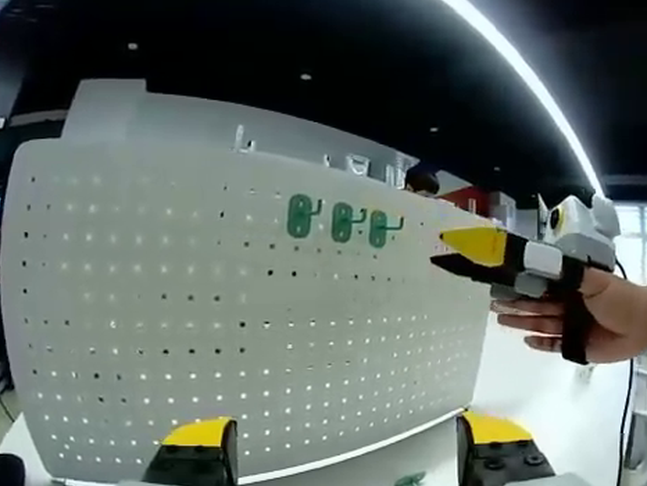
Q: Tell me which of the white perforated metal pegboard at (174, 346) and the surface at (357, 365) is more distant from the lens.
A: the surface at (357, 365)
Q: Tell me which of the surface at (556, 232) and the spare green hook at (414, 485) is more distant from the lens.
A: the spare green hook at (414, 485)
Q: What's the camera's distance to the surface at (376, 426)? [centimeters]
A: 35.2 cm
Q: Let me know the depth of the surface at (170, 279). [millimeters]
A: 238 mm
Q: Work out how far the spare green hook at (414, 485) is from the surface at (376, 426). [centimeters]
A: 10.8 cm
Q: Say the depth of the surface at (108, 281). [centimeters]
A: 21.0 cm
